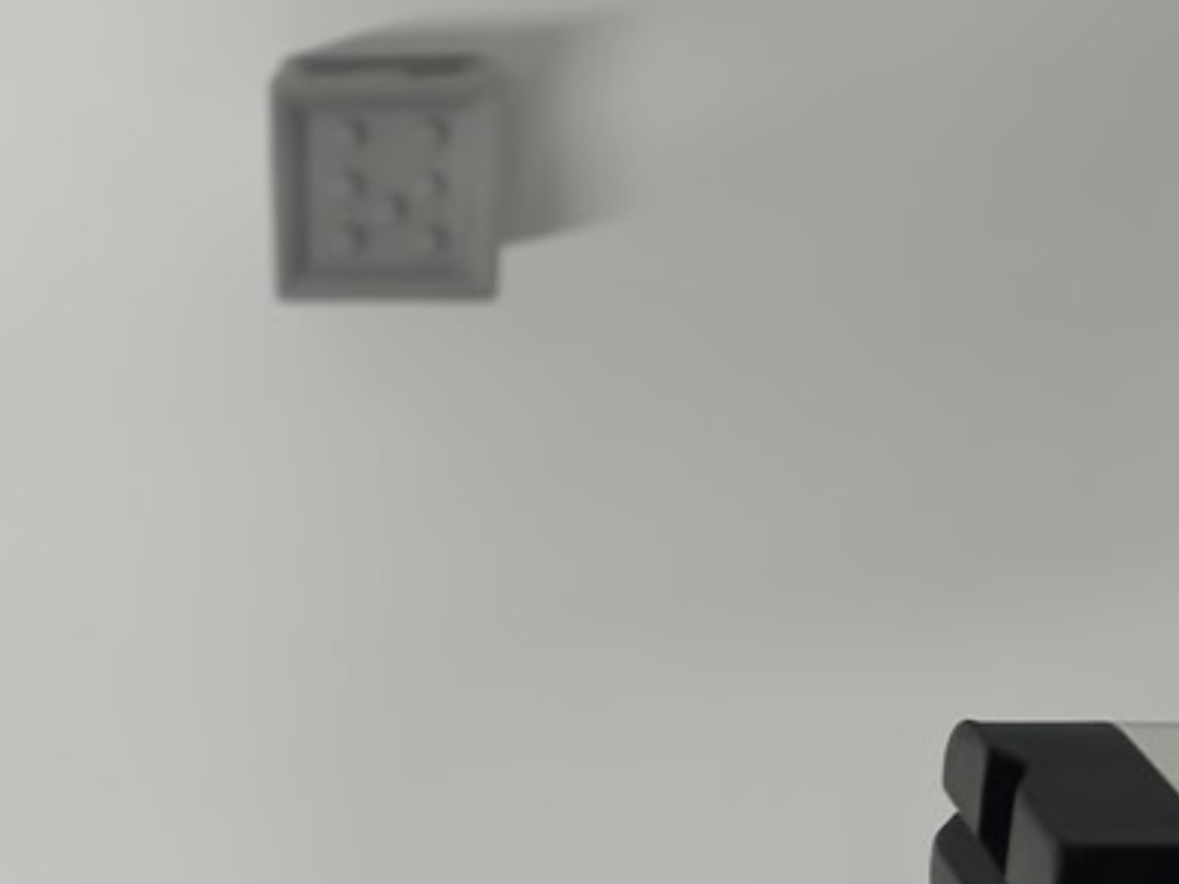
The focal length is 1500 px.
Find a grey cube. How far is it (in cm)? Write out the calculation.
Location: (388, 141)
Edge pixels: (275, 177), (501, 177)
Size in the image = 501 − 275 = 226 px
Real size ≈ 5.4 cm
Distance from the camera = focal length × real size / size in the image = 1500 × 5.4 / 226 = 35.8 cm
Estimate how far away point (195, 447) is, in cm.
43.2
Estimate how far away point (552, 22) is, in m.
0.397
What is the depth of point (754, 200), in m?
0.410
